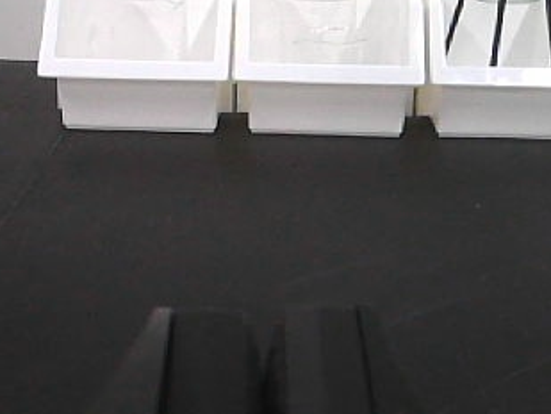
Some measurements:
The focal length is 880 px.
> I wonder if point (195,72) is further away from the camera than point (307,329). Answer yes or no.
yes
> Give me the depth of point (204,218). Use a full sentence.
The camera sees point (204,218) at a depth of 57.6 cm.
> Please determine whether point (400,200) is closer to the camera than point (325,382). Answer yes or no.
no
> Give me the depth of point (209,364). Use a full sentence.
Point (209,364) lies at roughly 10.2 cm from the camera.
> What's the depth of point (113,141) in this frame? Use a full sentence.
Point (113,141) is at a depth of 69.6 cm.
